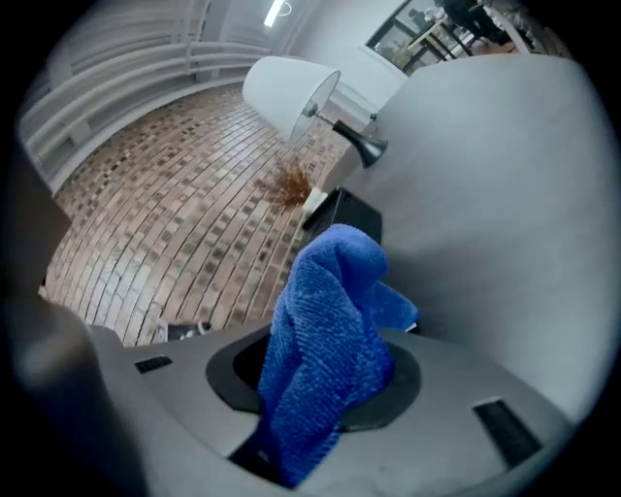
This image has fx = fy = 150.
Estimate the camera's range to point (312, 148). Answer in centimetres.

~116.0 centimetres

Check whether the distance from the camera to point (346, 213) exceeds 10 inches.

No

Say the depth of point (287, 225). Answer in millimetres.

~762 millimetres

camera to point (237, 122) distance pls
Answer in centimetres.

~88.9 centimetres

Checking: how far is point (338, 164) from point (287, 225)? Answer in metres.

~0.450 metres

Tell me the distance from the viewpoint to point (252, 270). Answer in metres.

~0.606 metres

